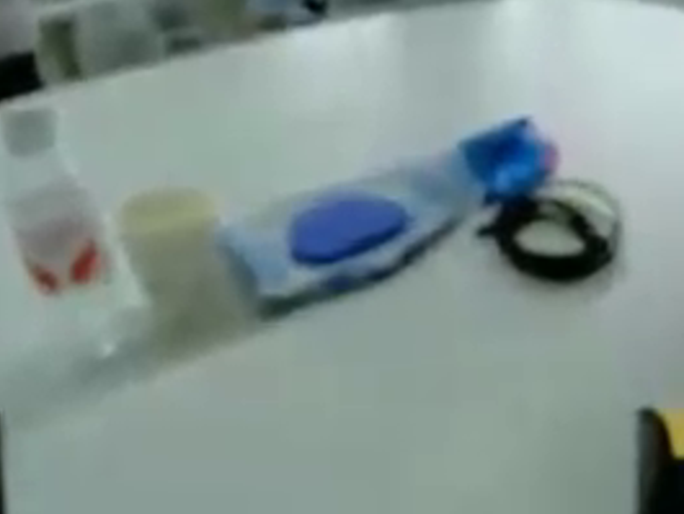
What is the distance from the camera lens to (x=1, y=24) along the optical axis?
2.110m

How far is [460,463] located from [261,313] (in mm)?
181

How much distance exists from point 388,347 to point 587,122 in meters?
0.494

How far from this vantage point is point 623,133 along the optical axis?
639 mm

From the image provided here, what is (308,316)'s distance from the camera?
387 millimetres

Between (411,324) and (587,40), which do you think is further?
(587,40)

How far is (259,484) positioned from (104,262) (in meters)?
0.168

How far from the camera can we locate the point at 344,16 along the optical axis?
92.62 inches

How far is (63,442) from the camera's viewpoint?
28.9cm

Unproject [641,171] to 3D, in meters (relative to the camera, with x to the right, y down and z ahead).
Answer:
(0.335, -0.085, 0.543)

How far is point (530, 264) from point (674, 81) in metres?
0.705

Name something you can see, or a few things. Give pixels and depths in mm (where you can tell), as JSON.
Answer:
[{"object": "clear water bottle", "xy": [58, 236]}, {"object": "small blue packet", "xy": [509, 156], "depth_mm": 542}, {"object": "blue wipes pack", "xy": [352, 233], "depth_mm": 454}, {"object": "pale paper cup", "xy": [169, 249], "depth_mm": 344}, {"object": "coiled black cable", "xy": [556, 233]}, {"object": "white table", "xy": [344, 435], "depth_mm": 298}]

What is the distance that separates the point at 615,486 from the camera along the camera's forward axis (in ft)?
0.815

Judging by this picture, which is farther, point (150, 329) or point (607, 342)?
point (150, 329)

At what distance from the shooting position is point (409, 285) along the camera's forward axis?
41.2 cm

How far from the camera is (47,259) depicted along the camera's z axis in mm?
300

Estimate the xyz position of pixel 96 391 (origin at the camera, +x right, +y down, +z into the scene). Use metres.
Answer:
(-0.158, 0.092, 0.326)

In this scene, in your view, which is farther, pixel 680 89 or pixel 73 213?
pixel 680 89
